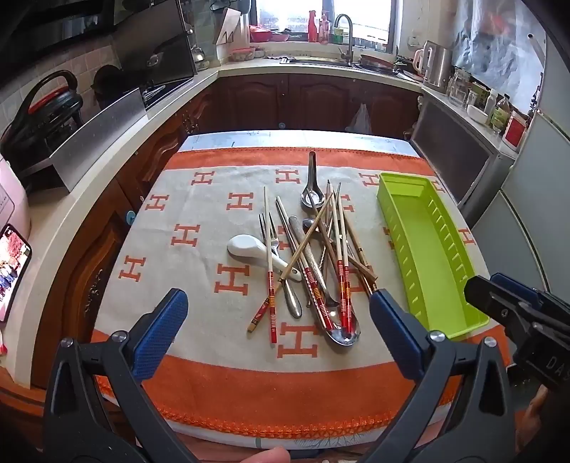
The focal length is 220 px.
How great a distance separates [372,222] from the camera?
348 mm

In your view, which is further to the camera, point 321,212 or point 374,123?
point 374,123

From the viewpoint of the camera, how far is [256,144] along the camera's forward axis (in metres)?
0.522

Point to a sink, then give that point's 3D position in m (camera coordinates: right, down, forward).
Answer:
[342,63], at (0.396, -1.011, 1.066)

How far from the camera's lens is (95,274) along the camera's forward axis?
0.326 meters

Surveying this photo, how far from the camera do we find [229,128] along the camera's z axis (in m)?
1.113

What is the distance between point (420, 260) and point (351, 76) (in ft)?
3.223

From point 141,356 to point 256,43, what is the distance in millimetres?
1691

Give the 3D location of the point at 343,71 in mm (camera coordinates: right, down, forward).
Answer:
(312, -743, 850)

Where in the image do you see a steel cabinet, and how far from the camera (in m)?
(459, 156), 0.650 m

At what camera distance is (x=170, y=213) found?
14.44 inches

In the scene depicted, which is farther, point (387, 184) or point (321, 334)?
point (387, 184)

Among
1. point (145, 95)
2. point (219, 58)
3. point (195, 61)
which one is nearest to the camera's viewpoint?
point (145, 95)

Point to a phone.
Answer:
(10,270)

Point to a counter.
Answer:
(105,164)

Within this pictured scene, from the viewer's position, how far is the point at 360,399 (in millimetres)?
177

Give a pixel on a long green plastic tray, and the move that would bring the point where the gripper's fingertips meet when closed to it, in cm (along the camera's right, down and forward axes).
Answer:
[427,245], offset (25.2, 0.3, 17.9)

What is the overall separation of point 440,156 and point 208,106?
43.53 inches

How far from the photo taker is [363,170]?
1.454 feet

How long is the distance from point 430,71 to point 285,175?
119.2 cm

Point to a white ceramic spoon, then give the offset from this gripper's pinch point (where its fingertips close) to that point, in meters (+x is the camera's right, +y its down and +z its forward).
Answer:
(249, 249), offset (-0.041, 0.000, 0.167)

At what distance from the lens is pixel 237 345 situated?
8.97 inches

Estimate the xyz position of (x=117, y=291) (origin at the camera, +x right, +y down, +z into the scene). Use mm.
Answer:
(-254, 106, 263)
